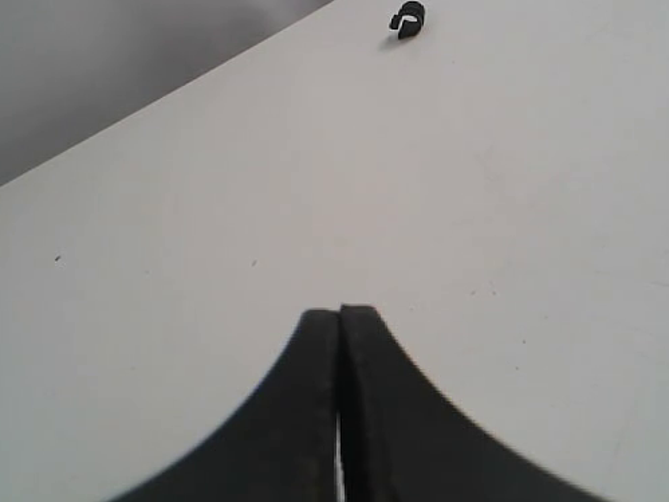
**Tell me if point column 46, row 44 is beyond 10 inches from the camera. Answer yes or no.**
yes

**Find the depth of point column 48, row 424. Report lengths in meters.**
about 0.387 meters

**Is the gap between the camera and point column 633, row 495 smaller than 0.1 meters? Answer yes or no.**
no

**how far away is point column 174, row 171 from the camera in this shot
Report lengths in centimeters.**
about 51.6 centimeters

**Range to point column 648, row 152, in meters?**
about 0.325 meters

